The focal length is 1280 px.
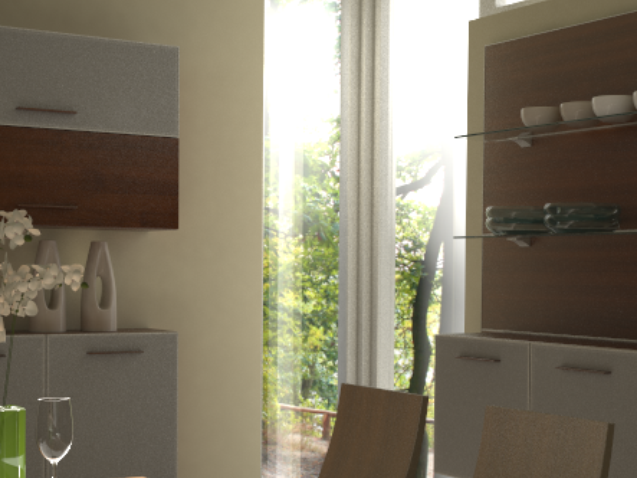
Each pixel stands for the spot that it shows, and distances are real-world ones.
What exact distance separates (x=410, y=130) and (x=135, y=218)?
4.96 feet

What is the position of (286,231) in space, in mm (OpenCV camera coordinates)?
(-153, -37, 6350)

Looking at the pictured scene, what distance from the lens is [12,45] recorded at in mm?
5237

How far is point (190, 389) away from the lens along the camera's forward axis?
19.5 feet

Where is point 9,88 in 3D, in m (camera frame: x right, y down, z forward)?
(-1.22, -0.59, 5.23)

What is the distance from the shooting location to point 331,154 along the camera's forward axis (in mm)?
6482

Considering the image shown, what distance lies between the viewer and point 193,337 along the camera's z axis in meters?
5.97

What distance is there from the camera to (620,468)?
4.19m

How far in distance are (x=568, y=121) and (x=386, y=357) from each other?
2.15 meters

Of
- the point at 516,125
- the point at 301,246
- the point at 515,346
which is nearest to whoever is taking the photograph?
the point at 515,346

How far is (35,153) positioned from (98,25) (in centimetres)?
80

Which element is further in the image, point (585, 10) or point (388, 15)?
point (388, 15)

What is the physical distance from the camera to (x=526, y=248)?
17.0 ft

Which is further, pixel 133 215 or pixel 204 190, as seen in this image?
pixel 204 190

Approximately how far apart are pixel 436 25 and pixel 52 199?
200 cm

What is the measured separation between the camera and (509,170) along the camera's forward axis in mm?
5308

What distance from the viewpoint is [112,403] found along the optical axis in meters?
5.41

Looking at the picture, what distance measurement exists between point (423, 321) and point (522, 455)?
364 cm

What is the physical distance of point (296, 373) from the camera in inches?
250

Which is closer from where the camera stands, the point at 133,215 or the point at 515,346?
the point at 515,346

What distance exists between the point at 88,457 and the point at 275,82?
2077 millimetres

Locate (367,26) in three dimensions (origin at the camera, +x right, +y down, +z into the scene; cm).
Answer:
(25, -107, 652)

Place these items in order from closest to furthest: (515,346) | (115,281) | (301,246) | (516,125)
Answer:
(515,346), (516,125), (115,281), (301,246)
